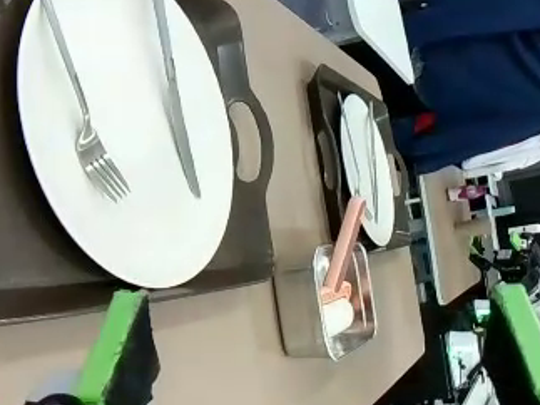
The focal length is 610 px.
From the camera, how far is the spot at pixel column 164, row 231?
I'd estimate 0.47 meters.
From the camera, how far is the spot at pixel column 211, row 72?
I'd estimate 0.56 meters.
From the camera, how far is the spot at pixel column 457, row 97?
I'd estimate 1.91 meters.
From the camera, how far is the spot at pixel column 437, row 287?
I'd estimate 2.12 meters.
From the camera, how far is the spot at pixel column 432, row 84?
I'd estimate 1.96 meters.
